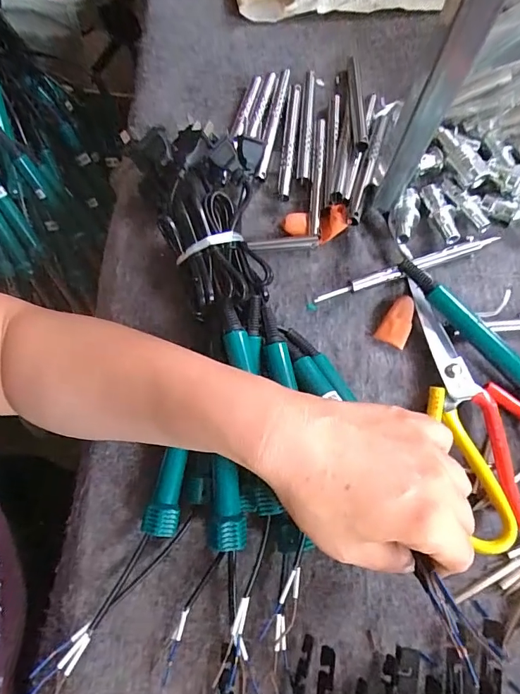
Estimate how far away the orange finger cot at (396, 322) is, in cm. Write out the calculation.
Edges: (408, 295), (387, 344)
Physical span ≈ 4.1 cm
Span in the image = √((408 − 387)² + (344 − 295)²) = 53 px
Focal length ≈ 430 px
Distance from the camera = focal length × physical span ÷ span in the image = 430 × 4.1 ÷ 53 = 33.3 cm
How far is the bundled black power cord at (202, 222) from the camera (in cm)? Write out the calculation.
Edges: (162, 127), (245, 317)
Physical span ≈ 15.7 cm
Span in the image = √((245 − 162)² + (317 − 127)²) = 207 px
Distance from the camera = focal length × physical span ÷ span in the image = 430 × 15.7 ÷ 207 = 32.6 cm
